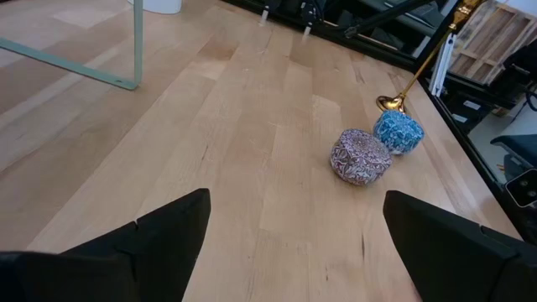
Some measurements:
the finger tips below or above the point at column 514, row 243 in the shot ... Above.
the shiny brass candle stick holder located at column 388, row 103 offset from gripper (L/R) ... 20.2 centimeters right.
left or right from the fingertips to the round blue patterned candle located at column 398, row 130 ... Right.
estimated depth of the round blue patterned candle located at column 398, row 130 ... 36.7 centimeters.
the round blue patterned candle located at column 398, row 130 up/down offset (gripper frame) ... 4.0 centimeters down.
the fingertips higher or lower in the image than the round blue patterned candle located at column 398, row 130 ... Lower.
